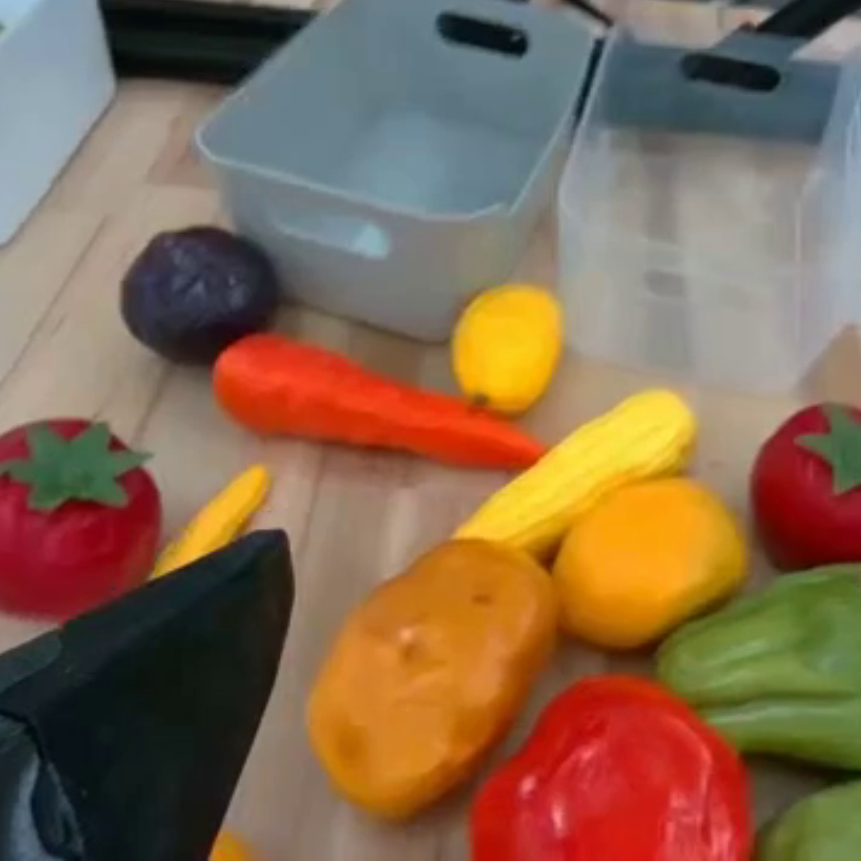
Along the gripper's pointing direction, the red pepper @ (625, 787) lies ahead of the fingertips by 6.6cm.
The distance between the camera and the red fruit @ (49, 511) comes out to 24.4cm.
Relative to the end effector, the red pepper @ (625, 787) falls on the right.
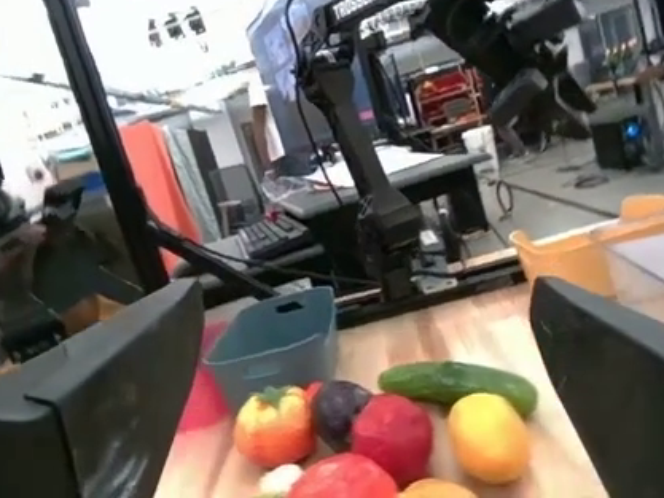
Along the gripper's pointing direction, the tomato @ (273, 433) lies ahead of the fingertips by 27.1cm.
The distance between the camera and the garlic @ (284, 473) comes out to 42.5cm.
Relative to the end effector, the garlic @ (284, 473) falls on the left.
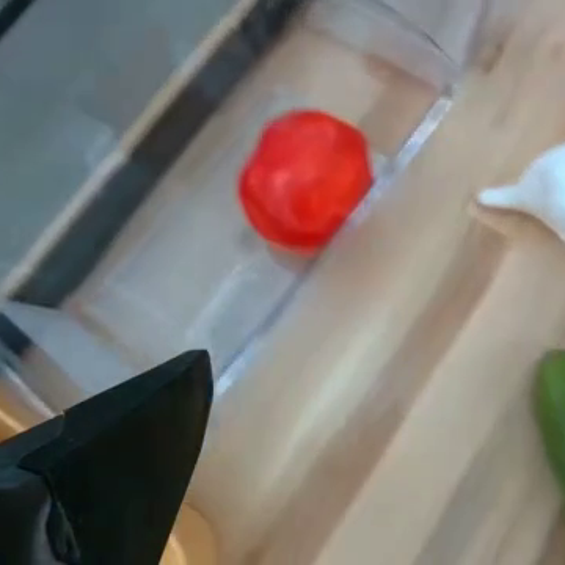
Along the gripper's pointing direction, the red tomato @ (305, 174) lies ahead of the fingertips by 18.0cm.
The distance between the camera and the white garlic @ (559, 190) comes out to 27.7cm.
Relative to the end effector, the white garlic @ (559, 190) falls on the right.
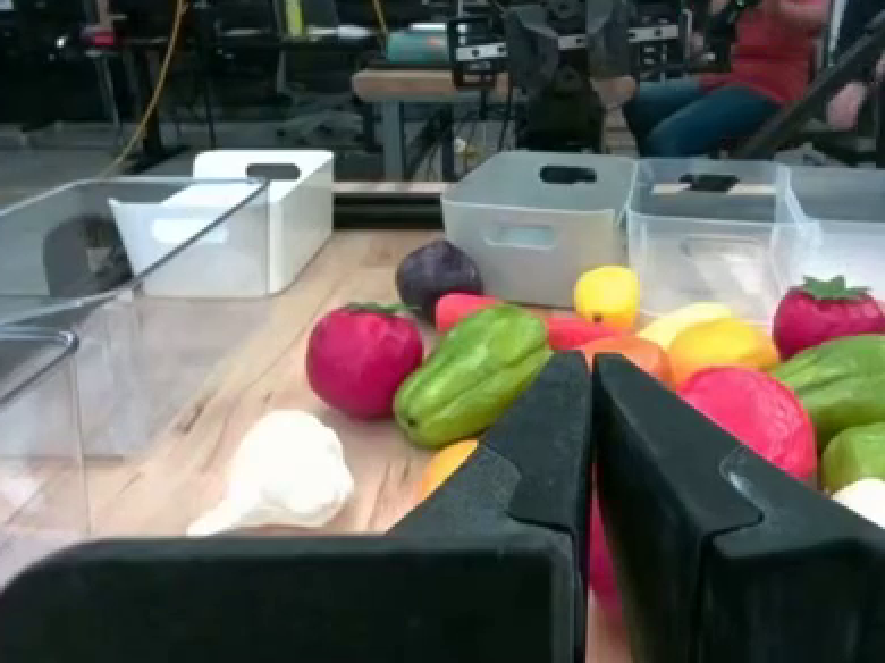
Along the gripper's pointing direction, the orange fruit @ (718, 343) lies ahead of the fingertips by 28.4cm.
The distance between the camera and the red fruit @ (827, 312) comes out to 43.8cm.
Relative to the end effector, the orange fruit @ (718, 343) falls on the right.
